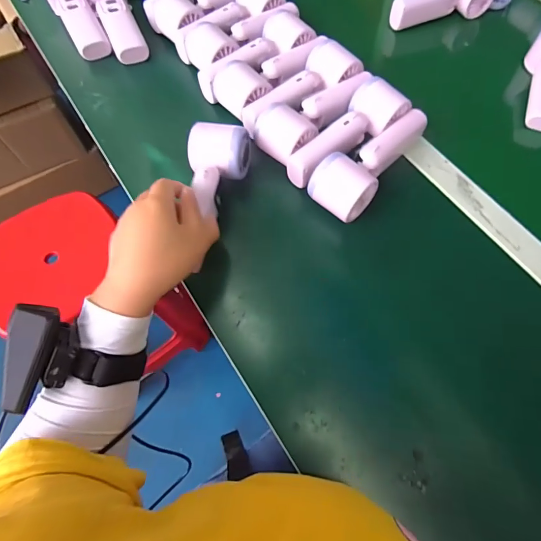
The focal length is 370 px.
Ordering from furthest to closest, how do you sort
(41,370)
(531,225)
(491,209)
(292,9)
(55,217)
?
(55,217)
(531,225)
(292,9)
(491,209)
(41,370)

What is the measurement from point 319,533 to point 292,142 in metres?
0.341

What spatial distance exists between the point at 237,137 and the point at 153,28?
291 mm

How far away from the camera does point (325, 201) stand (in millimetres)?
382

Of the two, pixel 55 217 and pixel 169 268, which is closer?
pixel 169 268

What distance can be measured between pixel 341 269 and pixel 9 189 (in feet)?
3.244

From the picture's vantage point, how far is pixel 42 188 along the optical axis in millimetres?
1203

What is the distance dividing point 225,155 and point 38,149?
0.974 m

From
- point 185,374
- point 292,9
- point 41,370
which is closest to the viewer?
point 41,370

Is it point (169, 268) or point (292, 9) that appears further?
point (292, 9)

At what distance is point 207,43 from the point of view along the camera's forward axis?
46.5 cm

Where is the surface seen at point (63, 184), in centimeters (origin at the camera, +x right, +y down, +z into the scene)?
(-65.3, -27.4, 123.2)

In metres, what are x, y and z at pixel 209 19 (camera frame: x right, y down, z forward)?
(-0.078, -0.329, 0.486)

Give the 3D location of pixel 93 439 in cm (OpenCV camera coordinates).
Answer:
(-13.2, 12.7, 29.7)

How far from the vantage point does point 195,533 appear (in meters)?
0.202

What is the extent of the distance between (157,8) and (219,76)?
6.73 inches

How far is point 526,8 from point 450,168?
0.453 metres

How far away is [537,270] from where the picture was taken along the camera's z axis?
0.366 m

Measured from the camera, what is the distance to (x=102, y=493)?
0.234m

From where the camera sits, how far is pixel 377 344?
84.4 cm

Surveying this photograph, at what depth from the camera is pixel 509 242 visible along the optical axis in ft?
1.258

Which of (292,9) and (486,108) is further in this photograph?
(486,108)

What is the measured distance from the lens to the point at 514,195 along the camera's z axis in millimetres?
690
